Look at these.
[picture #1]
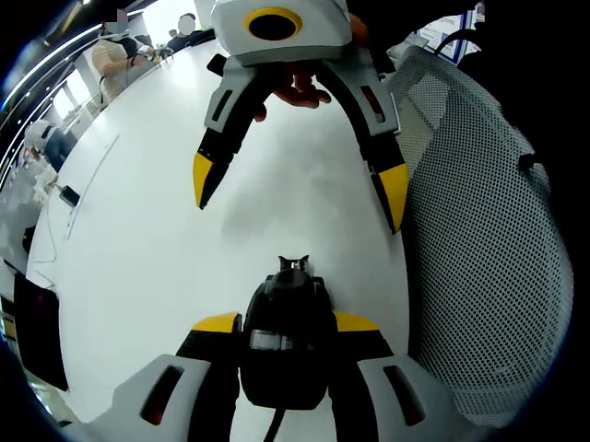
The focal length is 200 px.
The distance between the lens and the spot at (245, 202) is 20.8 centimeters.
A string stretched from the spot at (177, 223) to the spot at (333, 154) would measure 20.8 centimeters.
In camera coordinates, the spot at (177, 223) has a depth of 20.1 centimeters.
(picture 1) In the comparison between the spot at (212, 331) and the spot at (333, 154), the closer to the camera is the spot at (212, 331).
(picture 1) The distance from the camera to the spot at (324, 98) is 16.8 centimeters.
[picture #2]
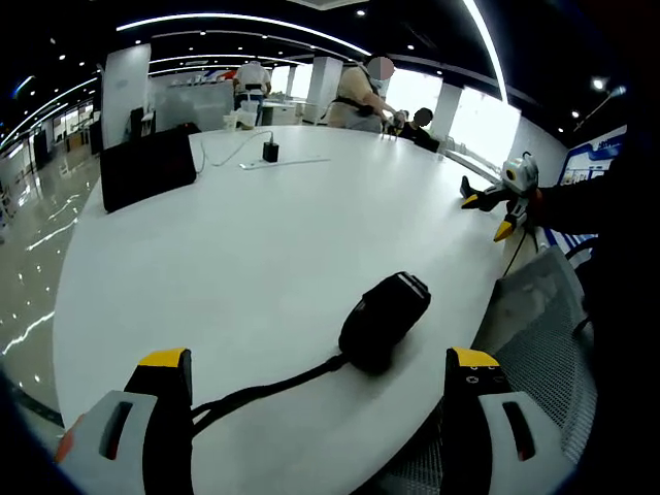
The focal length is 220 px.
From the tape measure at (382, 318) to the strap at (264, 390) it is 12.1 centimeters.
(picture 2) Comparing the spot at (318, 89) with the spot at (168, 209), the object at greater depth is the spot at (318, 89).
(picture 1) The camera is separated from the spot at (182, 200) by 21.5 centimeters.
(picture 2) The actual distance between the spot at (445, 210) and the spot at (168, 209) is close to 68.1 centimeters.
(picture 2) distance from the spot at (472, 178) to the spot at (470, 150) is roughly 381.5 centimeters
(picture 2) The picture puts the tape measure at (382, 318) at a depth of 15.6 centimeters.
